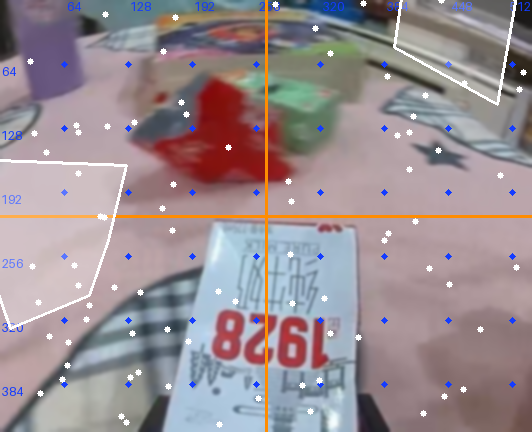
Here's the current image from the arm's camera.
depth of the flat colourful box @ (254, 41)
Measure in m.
0.341 m
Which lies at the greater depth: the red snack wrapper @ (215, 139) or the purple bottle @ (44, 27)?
the purple bottle
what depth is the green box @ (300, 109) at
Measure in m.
0.251 m
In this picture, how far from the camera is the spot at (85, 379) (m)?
0.136 m
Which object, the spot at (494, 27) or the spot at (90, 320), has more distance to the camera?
the spot at (494, 27)
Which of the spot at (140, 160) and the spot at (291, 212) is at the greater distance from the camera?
the spot at (140, 160)
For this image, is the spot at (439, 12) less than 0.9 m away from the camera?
nope
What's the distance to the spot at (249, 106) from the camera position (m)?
0.214 m
